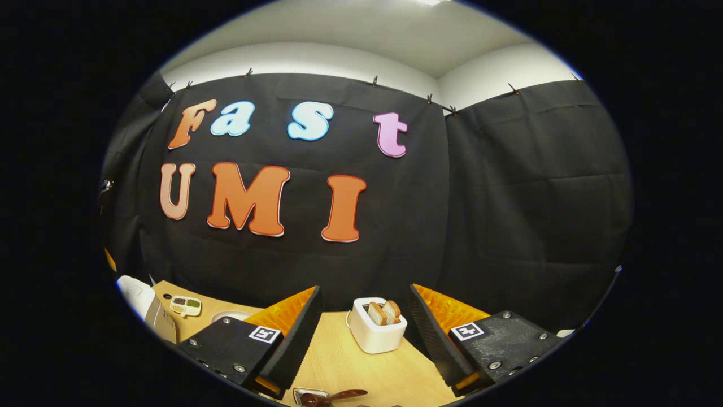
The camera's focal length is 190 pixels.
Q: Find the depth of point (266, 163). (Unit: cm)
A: 66.5
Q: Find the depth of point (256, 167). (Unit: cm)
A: 65.1
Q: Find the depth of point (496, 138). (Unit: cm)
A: 73.5
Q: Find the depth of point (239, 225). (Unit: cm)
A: 62.5
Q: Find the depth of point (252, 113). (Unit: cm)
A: 63.3
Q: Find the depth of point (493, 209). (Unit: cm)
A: 70.2
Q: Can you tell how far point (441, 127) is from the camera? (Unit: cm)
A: 106.2
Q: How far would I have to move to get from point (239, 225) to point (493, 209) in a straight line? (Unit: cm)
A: 113.7
